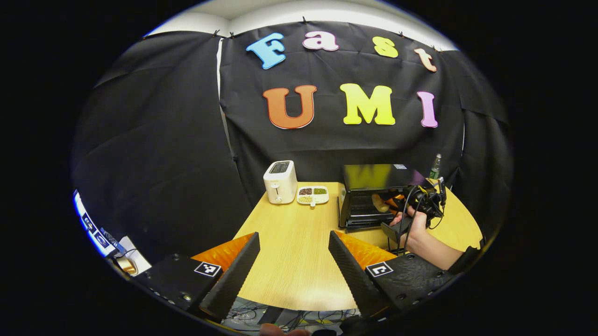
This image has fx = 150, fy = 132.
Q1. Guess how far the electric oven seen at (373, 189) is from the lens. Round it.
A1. ~40cm.

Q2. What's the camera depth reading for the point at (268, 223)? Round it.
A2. ~55cm.

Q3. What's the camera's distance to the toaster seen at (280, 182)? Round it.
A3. ~61cm.

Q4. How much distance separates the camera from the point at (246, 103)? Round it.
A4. ~73cm.

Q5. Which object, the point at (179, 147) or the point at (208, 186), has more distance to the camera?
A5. The point at (208, 186).

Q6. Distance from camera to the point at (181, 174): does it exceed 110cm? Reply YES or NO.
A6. NO.

